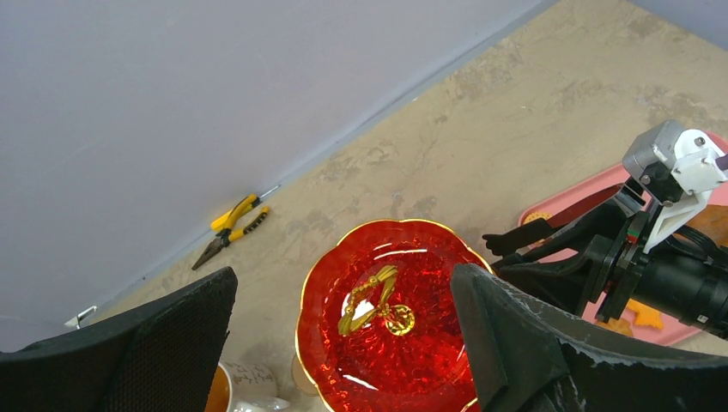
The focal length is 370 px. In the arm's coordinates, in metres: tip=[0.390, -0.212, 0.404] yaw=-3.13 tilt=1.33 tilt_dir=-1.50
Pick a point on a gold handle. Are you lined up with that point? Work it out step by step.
Gold handle: pixel (397, 318)
Spot straight below the gripper: (406, 334)
Error right in the picture ≈ -0.006 m
Error up in the picture ≈ 0.012 m
Picture right, in the arm's axes = (cos(yaw), sin(yaw)) = (cos(-3.13), sin(-3.13)) = (-1.000, -0.012)
Picture up, in the arm's axes = (-sin(yaw), cos(yaw)) = (0.012, -1.000)
Move = error right × picture right + error up × picture up = -0.006 × (-1.000, -0.012) + 0.012 × (0.012, -1.000) = (0.006, -0.012) m
New position = tip + move = (0.390, -0.212) + (0.006, -0.012) = (0.396, -0.224) m
Distance to move = √(0.006² + (-0.012)²) = 0.013 m
Lined up (within 0.02 m)? 0.013 < 0.02, so yes
